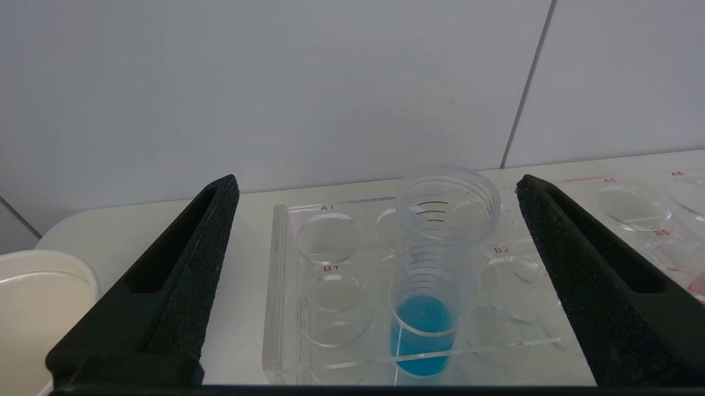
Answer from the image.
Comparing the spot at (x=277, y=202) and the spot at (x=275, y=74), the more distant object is the spot at (x=277, y=202).
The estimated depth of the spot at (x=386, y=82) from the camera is 24 cm.
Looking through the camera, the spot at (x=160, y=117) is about 24 cm away.
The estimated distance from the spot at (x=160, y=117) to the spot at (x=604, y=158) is 36 cm.
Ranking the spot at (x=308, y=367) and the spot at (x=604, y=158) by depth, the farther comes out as the spot at (x=604, y=158).
